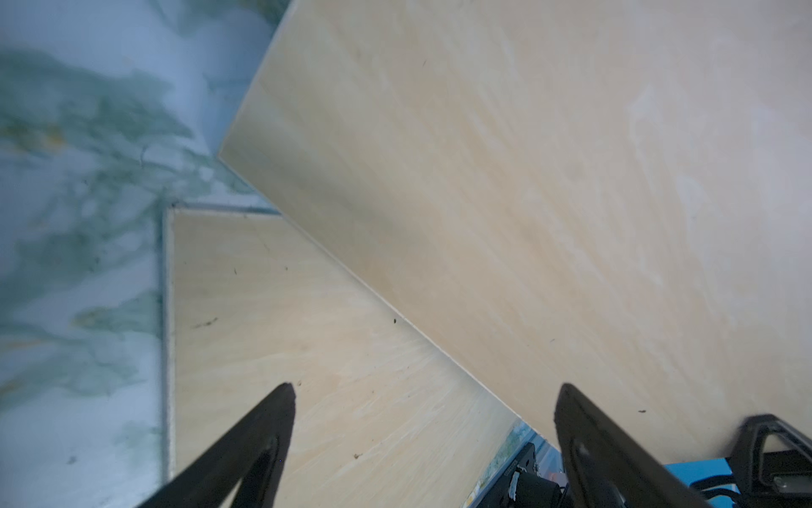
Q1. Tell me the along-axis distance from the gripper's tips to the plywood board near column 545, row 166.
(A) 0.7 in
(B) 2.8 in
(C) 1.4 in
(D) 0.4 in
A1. B

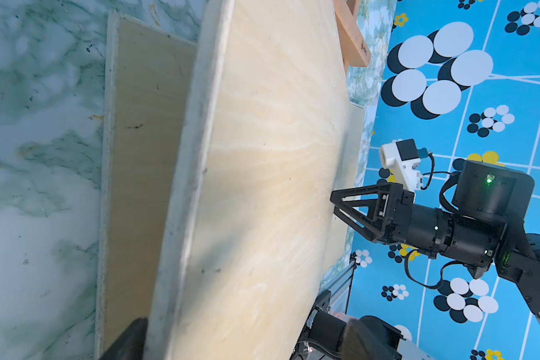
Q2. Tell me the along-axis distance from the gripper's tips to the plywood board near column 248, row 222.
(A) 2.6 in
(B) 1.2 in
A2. B

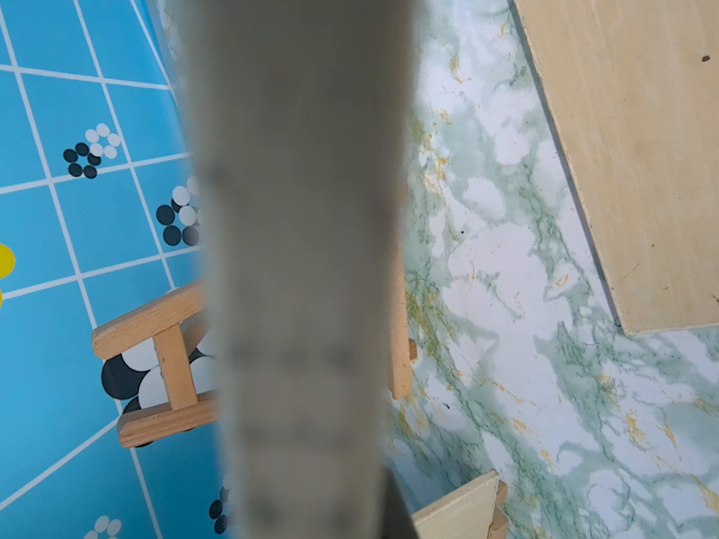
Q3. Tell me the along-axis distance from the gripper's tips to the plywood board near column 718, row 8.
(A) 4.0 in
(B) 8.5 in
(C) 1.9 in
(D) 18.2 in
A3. B

